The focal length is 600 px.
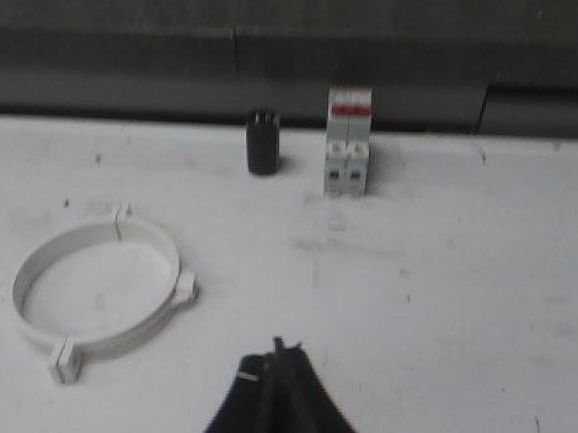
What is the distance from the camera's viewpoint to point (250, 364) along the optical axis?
0.103m

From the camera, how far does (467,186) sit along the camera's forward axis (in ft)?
1.756

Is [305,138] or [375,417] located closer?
[375,417]

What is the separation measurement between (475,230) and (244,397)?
1.408 feet

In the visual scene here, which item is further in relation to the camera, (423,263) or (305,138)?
(305,138)

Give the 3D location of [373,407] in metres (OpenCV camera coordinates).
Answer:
(0.051, 0.117, 0.370)

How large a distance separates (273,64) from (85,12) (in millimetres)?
184

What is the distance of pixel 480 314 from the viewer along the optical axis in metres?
0.426

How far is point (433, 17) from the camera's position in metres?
0.558

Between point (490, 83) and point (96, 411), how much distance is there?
42.1cm

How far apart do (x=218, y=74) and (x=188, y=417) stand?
32.5 cm

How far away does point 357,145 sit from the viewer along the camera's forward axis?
502 mm

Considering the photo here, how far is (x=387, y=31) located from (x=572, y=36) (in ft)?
0.499

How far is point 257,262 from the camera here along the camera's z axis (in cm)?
46.6

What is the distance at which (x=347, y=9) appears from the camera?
0.572 m

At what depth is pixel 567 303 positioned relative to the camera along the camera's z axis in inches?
17.12

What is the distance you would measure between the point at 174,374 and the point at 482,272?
9.34 inches

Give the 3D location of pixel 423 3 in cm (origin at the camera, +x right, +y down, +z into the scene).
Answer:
(12.5, -19.9, 58.0)

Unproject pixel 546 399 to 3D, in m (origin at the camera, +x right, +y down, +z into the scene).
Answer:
(0.157, 0.112, 0.376)

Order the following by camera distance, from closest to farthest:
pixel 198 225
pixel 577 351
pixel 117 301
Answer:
pixel 577 351, pixel 117 301, pixel 198 225

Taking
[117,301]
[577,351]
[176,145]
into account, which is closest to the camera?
[577,351]

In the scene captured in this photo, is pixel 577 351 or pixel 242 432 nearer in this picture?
pixel 242 432

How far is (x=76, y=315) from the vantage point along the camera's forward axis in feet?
1.402
